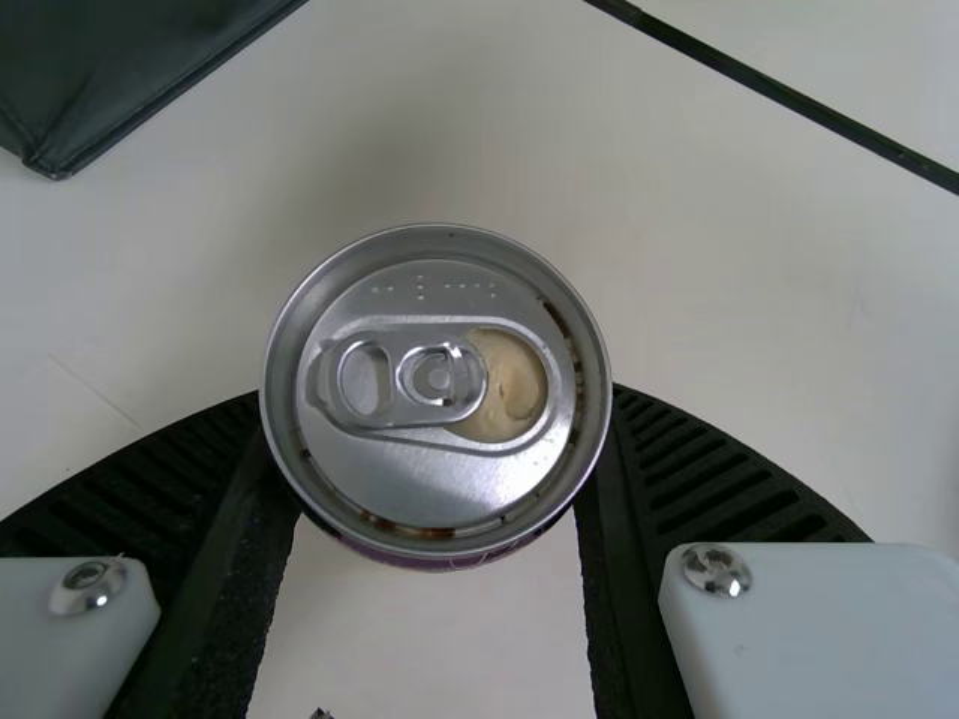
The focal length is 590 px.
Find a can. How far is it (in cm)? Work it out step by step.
Pixel: (438, 393)
Edge pixels: (348, 246), (526, 543)
Apparent span = √((526 - 348)² + (543 - 246)²) = 346 px
Real span ≈ 6.2 cm
Depth = focal length × real span / apparent span = 590 × 6.2 / 346 = 10.6 cm
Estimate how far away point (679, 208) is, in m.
0.300
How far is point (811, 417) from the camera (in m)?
0.262
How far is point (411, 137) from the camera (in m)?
0.302
